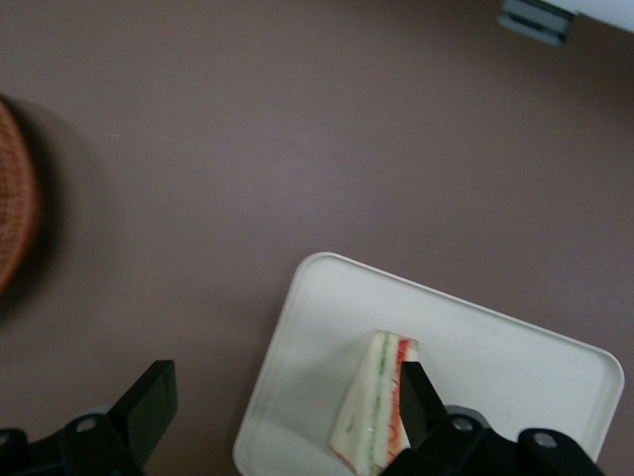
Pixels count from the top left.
Prompt: I want to know how far the spot at <296, 296> is from the camera. In millimeters, please. Roughly is fine. Digits only.
Response: 421

Prompt: I want to know how far the spot at <82, 88> is from the camera. In millimeters, please. Roughly is fine. Digits only.
Response: 421

Prompt: I want to know how far the spot at <103, 358> is from the camera. In millimeters, please. Roughly is fine. Digits only.
Response: 424

Prompt: I want to know how far the spot at <70, 95> is from the camera. In millimeters, please. Roughly is fine. Digits only.
Response: 421

Prompt: I want to know how far the spot at <282, 329> is from the camera. In millimeters, please. Roughly is fine. Digits only.
Response: 421

Prompt: I want to know how far the spot at <77, 93> is from the camera. In millimeters, please. Roughly is fine. Digits only.
Response: 421

